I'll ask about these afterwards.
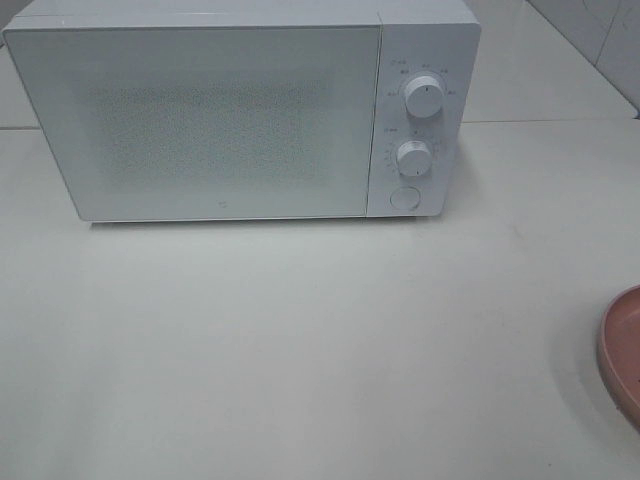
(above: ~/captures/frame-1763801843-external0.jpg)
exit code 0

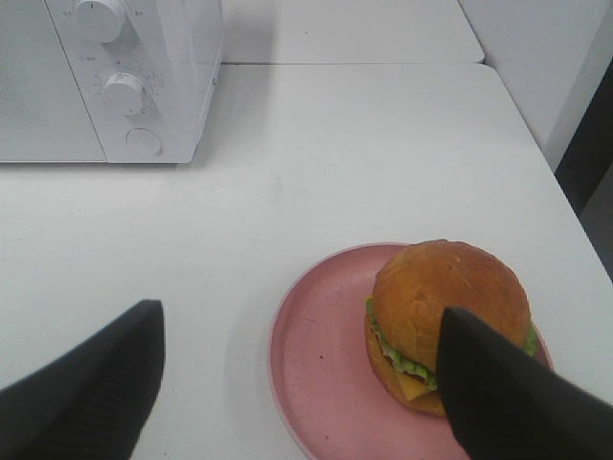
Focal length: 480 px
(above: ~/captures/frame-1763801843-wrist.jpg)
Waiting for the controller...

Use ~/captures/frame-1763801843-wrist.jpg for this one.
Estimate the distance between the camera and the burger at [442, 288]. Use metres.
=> approximately 0.301 m
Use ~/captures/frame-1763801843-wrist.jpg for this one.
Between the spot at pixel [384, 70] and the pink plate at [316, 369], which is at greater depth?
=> the spot at pixel [384, 70]
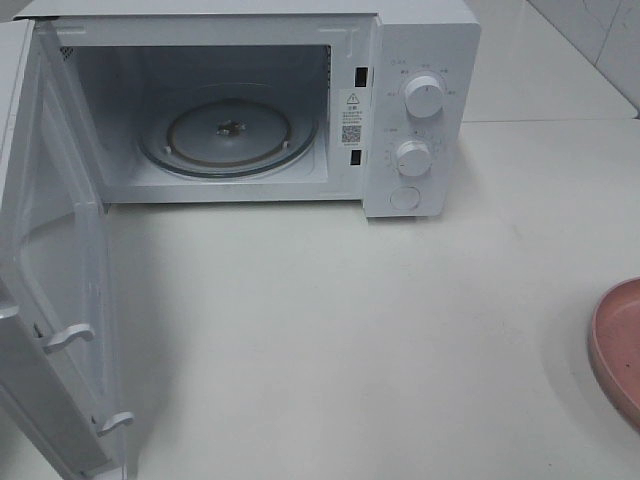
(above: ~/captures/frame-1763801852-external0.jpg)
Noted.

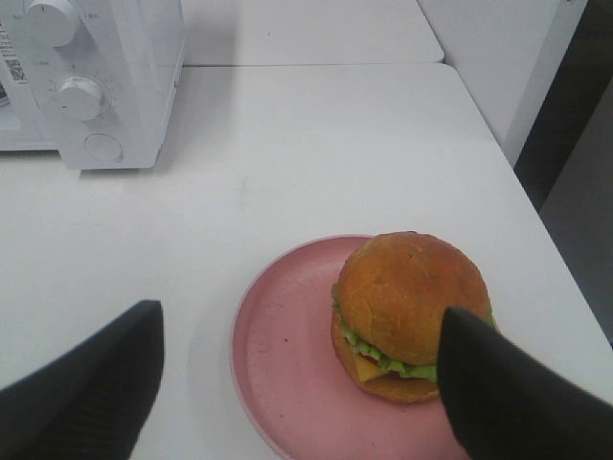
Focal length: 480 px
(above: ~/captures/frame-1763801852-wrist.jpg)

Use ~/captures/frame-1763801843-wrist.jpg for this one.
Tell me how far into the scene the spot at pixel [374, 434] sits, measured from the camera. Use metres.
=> approximately 0.334 m
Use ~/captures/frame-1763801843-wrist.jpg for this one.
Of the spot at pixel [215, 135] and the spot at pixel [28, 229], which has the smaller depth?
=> the spot at pixel [28, 229]
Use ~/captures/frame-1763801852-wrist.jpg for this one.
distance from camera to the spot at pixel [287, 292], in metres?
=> approximately 0.411 m
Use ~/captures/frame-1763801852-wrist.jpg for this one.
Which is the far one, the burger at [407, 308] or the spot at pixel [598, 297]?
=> the spot at pixel [598, 297]
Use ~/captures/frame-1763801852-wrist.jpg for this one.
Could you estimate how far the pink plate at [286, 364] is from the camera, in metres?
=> approximately 0.369 m
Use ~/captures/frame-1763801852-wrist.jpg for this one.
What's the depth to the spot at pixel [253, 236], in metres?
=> approximately 0.468 m
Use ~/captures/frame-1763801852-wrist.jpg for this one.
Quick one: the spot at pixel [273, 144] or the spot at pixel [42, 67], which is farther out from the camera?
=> the spot at pixel [273, 144]
